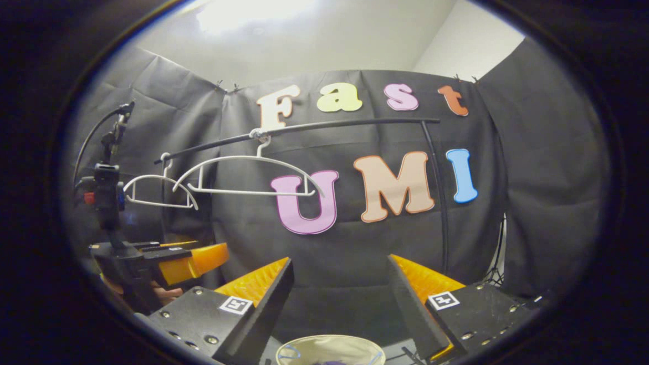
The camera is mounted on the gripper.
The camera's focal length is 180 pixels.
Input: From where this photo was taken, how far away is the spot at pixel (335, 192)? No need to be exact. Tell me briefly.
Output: Approximately 74 cm.
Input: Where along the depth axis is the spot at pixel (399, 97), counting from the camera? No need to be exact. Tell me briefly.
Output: Looks like 82 cm.
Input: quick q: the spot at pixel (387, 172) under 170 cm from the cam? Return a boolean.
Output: true
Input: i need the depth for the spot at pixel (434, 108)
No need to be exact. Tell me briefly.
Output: Close to 78 cm.
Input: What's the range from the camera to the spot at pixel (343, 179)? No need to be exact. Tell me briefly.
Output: I'd say 74 cm.
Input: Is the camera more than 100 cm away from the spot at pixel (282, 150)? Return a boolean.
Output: false
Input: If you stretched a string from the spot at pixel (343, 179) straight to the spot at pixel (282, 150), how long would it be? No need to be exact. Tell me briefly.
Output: About 32 cm, straight-line.
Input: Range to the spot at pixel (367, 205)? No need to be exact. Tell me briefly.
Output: Approximately 71 cm.
